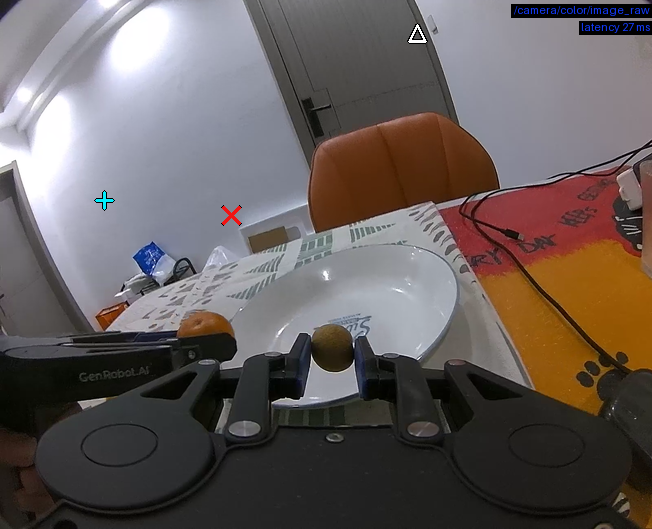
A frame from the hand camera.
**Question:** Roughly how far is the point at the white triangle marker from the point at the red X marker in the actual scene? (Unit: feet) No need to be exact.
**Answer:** 5 feet.

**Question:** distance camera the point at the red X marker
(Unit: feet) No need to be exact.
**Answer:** 6 feet.

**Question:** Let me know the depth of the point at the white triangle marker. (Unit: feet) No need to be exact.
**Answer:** 4 feet.

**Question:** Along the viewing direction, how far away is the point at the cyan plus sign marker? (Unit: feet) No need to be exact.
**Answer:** 6 feet.

